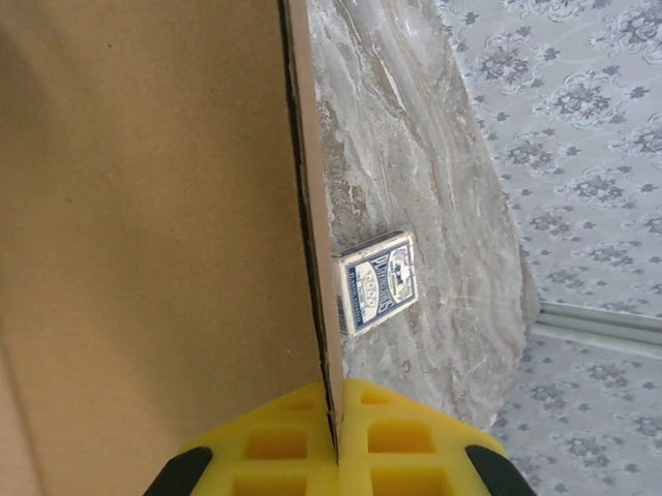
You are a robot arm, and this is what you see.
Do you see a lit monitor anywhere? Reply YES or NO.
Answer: NO.
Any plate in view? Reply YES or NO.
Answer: NO.
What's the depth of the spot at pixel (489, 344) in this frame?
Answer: 51.8 cm.
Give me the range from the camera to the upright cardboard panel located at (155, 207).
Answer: 13.6 cm.
